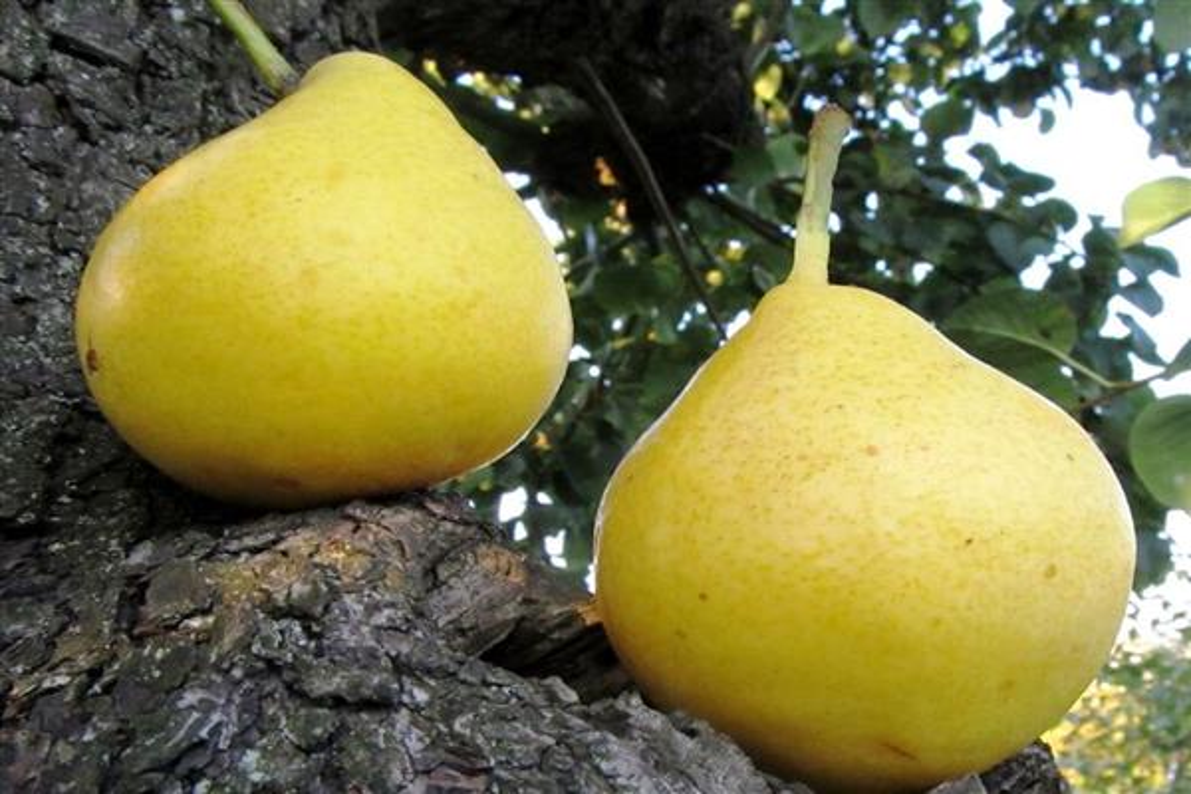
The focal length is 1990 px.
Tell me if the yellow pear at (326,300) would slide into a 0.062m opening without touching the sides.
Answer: nope
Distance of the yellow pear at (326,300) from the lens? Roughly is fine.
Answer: Estimated at 33cm.
